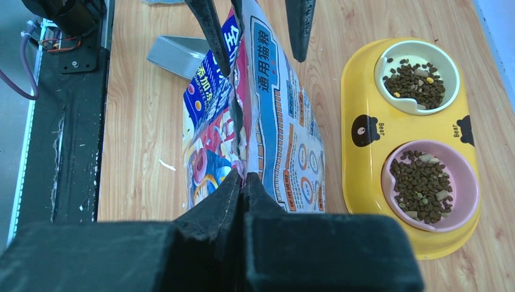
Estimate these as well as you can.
How far must I push the gripper forward so the fingertips line up with the pink bowl near <464, 194>? Answer: around 10.1 centimetres
How far should the hand move laterally to line up with the pink bowl near <464, 194>? Answer: right by 30.6 centimetres
